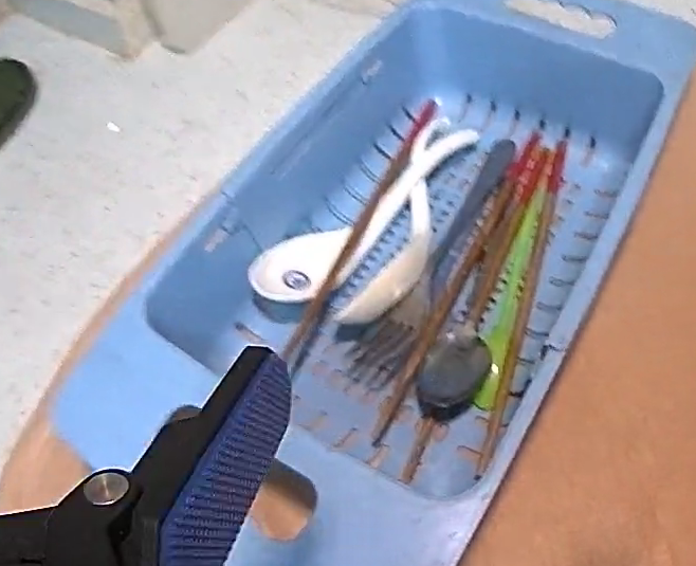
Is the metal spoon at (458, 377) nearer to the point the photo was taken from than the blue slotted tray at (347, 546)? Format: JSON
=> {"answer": false}
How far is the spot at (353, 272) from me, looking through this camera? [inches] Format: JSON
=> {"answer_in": 14.4}
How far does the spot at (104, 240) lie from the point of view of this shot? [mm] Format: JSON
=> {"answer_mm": 413}
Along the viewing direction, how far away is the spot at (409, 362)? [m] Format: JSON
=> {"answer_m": 0.317}
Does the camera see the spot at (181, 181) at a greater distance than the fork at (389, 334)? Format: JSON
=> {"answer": true}
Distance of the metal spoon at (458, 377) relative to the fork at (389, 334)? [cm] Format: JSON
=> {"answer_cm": 5.0}
